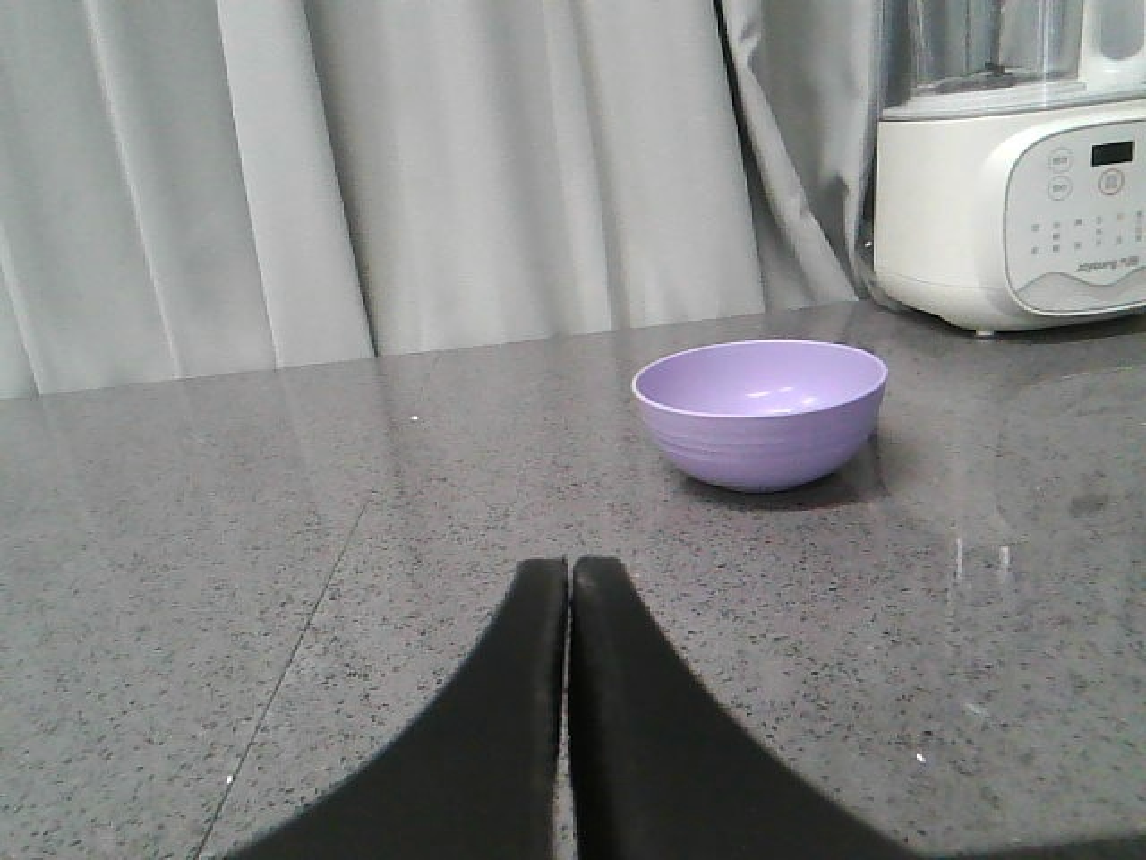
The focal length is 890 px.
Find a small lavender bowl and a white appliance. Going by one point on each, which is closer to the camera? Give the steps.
Small lavender bowl: pixel (749, 439), depth ≈ 43.1 cm
White appliance: pixel (1012, 117), depth ≈ 63.6 cm
Compare the depths: 43.1 < 63.6
Answer: small lavender bowl
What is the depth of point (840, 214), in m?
0.866
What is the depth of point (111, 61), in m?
0.776
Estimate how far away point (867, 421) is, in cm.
44.8
